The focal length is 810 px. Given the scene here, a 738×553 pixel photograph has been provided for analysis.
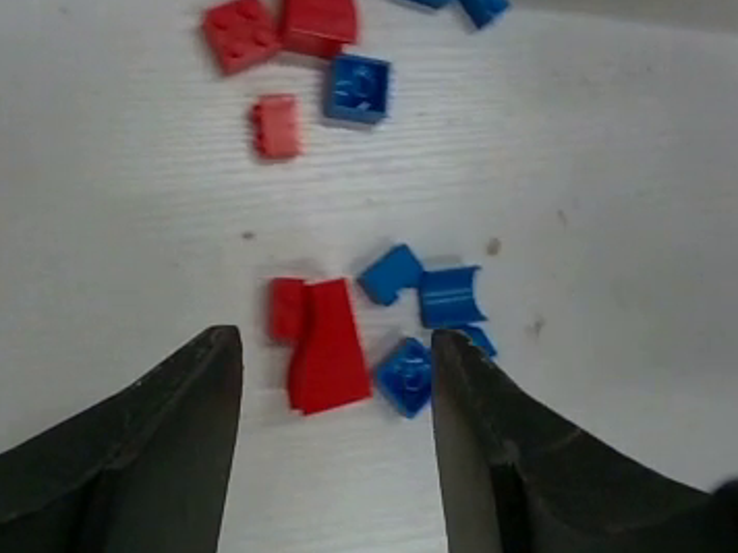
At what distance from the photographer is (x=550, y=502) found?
2.71 inches

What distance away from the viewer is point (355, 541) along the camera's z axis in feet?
0.715

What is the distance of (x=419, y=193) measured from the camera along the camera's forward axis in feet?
0.749

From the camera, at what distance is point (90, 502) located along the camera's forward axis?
0.073 meters

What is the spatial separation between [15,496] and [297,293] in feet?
0.442

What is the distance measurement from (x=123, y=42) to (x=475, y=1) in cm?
9.8

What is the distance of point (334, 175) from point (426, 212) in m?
0.028

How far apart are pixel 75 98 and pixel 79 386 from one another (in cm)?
7.2

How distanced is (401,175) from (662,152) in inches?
3.41

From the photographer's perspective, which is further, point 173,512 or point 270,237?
point 270,237

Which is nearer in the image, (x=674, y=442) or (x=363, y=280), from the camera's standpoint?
(x=363, y=280)

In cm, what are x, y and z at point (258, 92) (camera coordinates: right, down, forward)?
(-3.0, -5.0, 21.7)

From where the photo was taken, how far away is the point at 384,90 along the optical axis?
0.717ft

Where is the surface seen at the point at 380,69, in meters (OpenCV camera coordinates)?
(0.003, -0.056, 0.219)

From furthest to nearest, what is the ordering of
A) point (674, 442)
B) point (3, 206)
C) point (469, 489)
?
point (674, 442)
point (3, 206)
point (469, 489)

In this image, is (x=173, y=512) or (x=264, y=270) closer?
(x=173, y=512)

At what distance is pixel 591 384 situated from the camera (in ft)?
0.786

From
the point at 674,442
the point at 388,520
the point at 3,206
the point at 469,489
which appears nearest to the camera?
the point at 469,489

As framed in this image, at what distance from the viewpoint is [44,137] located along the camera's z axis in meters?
0.202

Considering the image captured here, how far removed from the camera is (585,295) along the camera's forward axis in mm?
241

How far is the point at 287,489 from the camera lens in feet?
0.701

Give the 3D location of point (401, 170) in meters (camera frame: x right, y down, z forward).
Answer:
(0.009, -0.030, 0.227)

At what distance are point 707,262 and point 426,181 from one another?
3.80 inches
